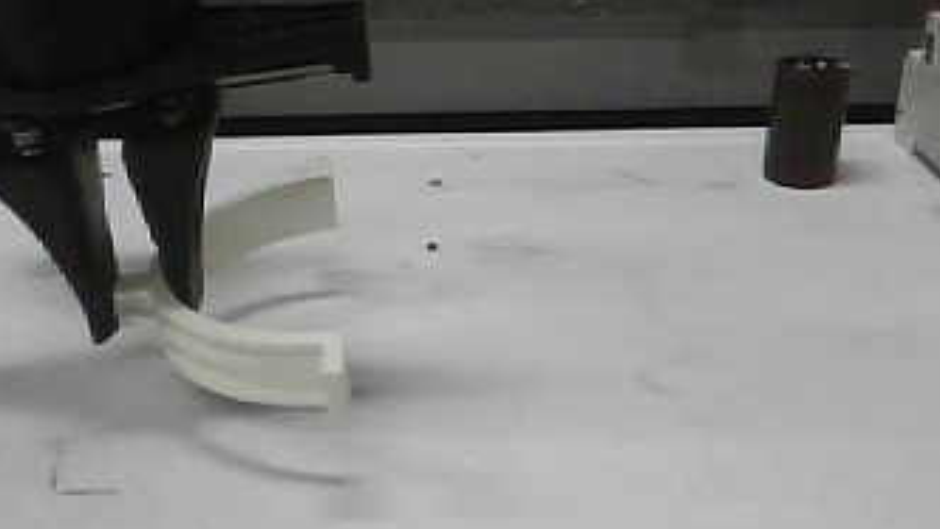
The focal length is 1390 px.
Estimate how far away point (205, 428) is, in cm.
43.2
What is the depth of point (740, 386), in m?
0.450
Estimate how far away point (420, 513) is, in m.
0.393
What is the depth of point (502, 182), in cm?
60.9
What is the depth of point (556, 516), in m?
0.389
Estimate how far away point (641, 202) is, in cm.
58.5
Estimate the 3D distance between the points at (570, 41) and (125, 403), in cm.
30.6
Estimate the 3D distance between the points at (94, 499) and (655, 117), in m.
0.365
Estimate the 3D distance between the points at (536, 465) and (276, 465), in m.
0.077
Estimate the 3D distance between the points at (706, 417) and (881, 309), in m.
0.106
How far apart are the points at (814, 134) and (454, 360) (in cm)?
20.8
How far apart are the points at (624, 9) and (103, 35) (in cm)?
31.7
